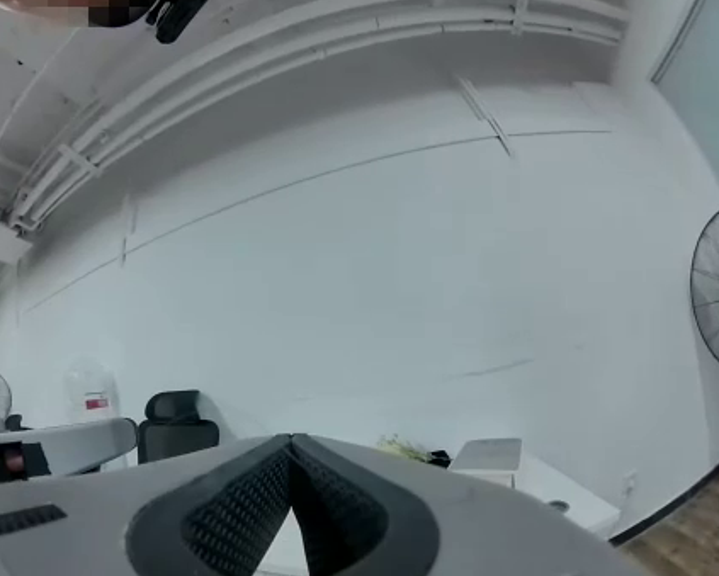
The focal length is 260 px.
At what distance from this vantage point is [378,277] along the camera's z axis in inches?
45.37

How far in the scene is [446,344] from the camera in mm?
1053

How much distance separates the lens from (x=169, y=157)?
157.6cm

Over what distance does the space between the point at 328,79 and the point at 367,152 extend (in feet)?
2.67

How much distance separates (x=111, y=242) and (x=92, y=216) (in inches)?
25.25

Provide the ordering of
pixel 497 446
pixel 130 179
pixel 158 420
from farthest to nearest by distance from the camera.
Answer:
pixel 130 179
pixel 158 420
pixel 497 446

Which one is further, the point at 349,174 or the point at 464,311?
the point at 349,174

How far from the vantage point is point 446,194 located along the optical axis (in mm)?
1231

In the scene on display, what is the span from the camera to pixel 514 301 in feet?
3.52

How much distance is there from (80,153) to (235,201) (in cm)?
128.5

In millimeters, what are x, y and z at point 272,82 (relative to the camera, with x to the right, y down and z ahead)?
(-577, -1625, 1642)

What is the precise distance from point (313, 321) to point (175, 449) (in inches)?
37.29

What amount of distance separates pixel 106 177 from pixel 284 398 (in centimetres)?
281.5

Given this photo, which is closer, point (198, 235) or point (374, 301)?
point (374, 301)

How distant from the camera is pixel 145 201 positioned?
58.26 inches

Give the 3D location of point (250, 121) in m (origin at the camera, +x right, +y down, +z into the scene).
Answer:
(-0.702, -1.202, 1.538)

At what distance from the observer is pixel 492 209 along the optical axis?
3.908 ft

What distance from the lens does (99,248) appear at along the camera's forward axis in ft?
4.71

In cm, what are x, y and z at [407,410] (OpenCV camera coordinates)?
(20.9, 48.9, 99.4)

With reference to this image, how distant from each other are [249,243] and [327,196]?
48.2 cm

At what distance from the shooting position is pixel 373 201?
4.122 ft

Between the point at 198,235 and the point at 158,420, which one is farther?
the point at 198,235

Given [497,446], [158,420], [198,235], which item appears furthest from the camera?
[198,235]
